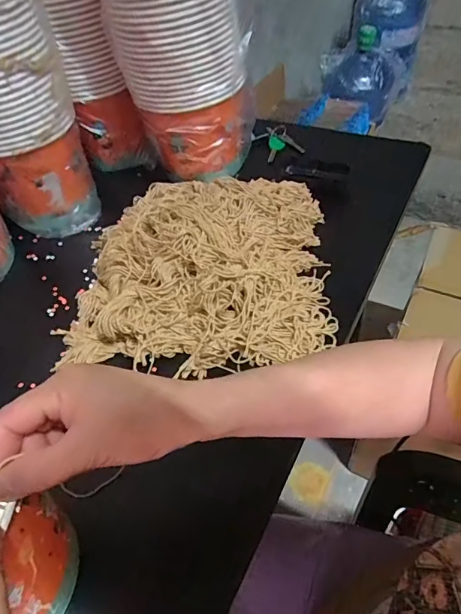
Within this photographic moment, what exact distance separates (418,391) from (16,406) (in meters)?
0.272

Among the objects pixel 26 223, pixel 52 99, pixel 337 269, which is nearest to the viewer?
pixel 52 99

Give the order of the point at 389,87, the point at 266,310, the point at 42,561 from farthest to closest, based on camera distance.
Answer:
the point at 389,87 > the point at 266,310 > the point at 42,561

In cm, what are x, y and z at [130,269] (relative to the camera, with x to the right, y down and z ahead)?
(-12.1, -4.5, 52.4)

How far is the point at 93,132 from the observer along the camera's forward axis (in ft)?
2.324

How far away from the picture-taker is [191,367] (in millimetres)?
453

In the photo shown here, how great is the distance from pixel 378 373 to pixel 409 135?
2.145 m

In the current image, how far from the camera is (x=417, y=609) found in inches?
9.47

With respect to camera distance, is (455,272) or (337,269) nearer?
(337,269)

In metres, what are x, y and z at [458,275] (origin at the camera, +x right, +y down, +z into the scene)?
(0.584, -0.080, 1.115)

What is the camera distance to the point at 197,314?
0.484 m

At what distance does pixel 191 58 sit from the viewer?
580 mm

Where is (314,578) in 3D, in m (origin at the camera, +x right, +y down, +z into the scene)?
(0.095, 0.308, 0.494)

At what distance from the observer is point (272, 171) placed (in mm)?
714

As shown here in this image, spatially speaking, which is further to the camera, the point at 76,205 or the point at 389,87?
the point at 389,87

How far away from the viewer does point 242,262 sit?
0.494 meters

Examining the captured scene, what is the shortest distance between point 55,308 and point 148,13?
404 millimetres

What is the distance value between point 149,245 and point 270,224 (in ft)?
0.505

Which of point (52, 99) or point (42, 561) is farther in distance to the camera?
point (52, 99)

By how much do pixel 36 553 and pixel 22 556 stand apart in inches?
0.60

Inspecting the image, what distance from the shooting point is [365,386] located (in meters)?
0.309

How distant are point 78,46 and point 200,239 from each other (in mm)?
349

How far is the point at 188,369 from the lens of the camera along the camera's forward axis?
1.480 ft
